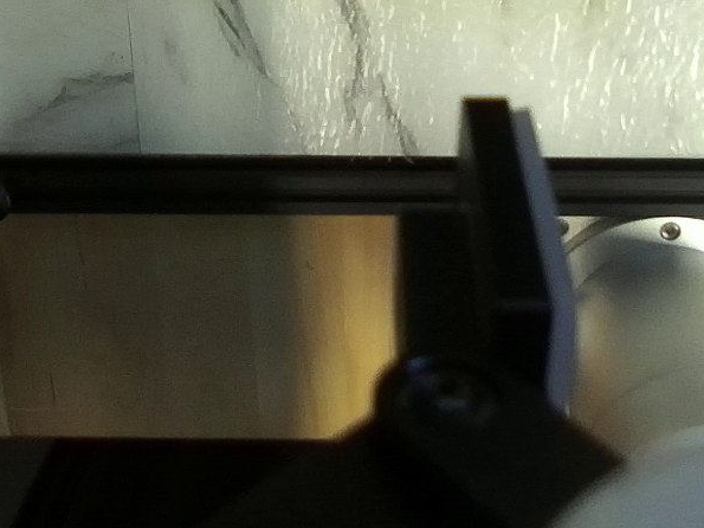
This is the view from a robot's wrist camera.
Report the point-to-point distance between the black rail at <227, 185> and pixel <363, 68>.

Straight line: 8.4 cm.

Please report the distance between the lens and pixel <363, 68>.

The camera is 57.1 cm from pixel <363, 68>.

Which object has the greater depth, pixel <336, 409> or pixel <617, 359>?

Looks like pixel <336, 409>.

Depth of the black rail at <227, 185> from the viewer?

The black rail at <227, 185> sits about 59.4 cm away.

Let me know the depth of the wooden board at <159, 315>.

Maybe 64.8 cm.

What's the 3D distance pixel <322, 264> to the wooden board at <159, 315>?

Somewhere around 9.0 cm.

